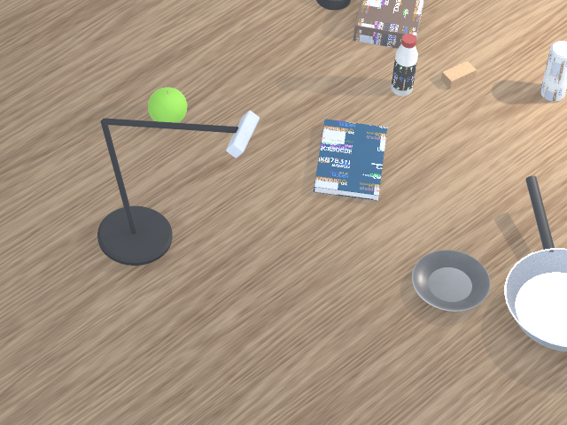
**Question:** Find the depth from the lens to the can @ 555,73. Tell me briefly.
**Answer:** Close to 3.75 m.

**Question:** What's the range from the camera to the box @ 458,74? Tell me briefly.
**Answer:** 3.81 m, roughly.

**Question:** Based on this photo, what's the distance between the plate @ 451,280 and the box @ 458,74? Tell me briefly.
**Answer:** 0.55 m or so.

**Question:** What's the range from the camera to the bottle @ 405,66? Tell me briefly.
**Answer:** Close to 3.73 m.

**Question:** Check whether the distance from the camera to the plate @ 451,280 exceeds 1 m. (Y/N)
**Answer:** Y

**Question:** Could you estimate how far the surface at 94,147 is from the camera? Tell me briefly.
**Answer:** Somewhere near 3.65 m.

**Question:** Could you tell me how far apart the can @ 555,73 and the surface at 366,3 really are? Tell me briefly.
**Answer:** Just about 0.45 m.

